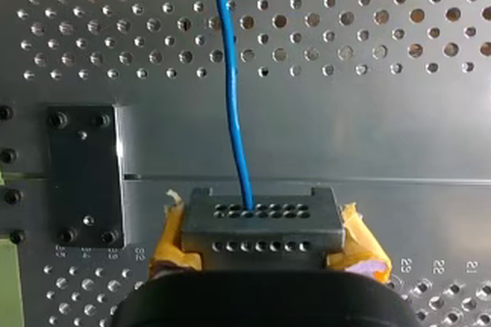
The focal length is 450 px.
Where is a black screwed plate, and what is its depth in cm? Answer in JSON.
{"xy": [84, 176], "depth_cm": 31.2}
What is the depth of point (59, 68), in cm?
30.4
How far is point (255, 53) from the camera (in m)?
0.284
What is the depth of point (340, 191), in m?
0.292
